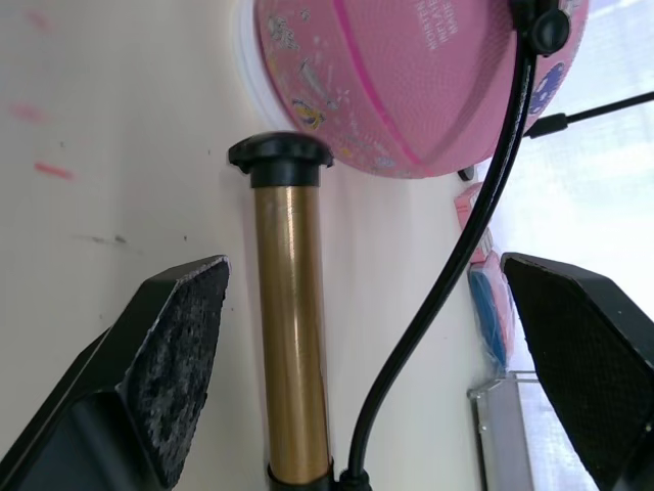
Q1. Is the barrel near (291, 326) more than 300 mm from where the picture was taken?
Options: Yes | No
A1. No

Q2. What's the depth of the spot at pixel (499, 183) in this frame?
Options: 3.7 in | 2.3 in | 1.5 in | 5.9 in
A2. 5.9 in

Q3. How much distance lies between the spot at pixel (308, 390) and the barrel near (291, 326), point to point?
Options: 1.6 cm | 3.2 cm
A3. 3.2 cm

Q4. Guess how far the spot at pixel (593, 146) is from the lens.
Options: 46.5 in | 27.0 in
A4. 27.0 in

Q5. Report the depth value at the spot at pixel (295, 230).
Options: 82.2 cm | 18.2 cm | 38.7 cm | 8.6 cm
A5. 18.2 cm

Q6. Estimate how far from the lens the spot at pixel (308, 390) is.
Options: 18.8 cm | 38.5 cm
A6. 18.8 cm

